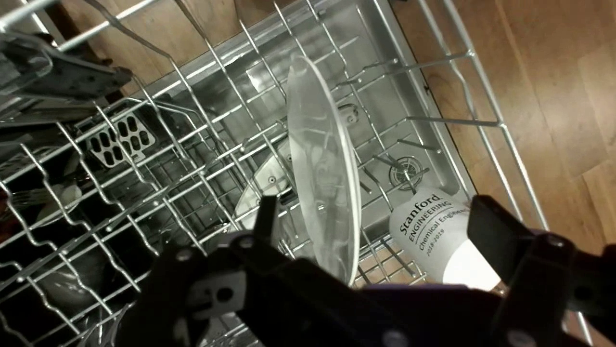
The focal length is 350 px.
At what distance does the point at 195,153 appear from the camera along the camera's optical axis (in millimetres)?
796

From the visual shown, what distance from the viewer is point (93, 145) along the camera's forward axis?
551 mm

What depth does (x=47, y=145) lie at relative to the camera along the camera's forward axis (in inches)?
16.20

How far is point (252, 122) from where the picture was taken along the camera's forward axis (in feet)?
2.62

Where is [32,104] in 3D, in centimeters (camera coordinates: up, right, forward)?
(5.6, -22.2, 28.2)

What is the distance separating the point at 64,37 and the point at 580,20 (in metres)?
1.36

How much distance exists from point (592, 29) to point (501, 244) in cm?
122.6

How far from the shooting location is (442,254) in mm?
321

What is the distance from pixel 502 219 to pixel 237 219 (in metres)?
0.32

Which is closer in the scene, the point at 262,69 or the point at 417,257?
the point at 417,257

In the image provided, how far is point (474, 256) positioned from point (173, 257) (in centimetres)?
28.7

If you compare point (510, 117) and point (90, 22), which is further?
point (510, 117)

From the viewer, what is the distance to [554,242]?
11.6cm

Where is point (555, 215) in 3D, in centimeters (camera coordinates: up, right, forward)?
(-13.0, 76.8, 110.7)

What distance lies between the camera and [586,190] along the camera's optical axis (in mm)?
1107

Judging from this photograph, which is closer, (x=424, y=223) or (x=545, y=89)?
(x=424, y=223)

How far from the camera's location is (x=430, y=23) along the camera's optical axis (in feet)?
0.89

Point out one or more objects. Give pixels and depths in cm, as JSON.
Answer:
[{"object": "white printed cup", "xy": [424, 236], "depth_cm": 34.4}]
